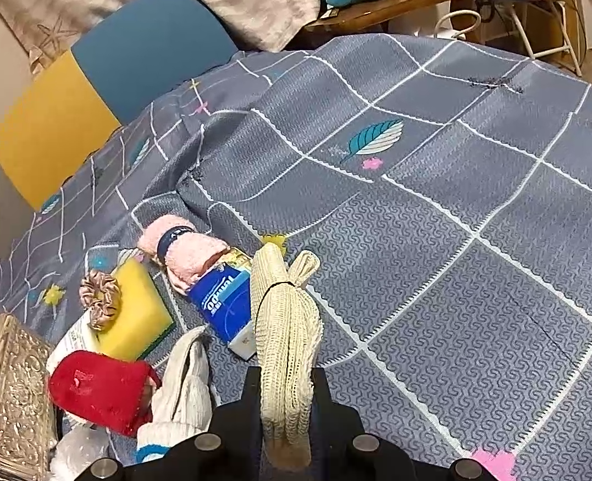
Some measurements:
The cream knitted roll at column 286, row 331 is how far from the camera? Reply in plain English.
The cream knitted roll at column 286, row 331 has a depth from the camera of 12 cm.
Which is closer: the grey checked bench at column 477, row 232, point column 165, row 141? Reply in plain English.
Between the grey checked bench at column 477, row 232 and point column 165, row 141, the one that comes first in depth is the grey checked bench at column 477, row 232.
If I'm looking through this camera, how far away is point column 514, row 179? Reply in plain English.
The distance from the camera to point column 514, row 179 comes out to 22 cm.
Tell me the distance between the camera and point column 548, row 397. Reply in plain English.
The distance from the camera to point column 548, row 397 is 12 cm.
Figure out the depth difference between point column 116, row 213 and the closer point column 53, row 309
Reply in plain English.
Taking point column 53, row 309 as the reference, point column 116, row 213 is farther away by 14 cm.
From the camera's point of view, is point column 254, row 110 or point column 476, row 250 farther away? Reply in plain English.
Out of point column 476, row 250 and point column 254, row 110, the one further from the camera is point column 254, row 110.
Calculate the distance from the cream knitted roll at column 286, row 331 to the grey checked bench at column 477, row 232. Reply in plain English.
The actual distance between the cream knitted roll at column 286, row 331 and the grey checked bench at column 477, row 232 is close to 16 cm.
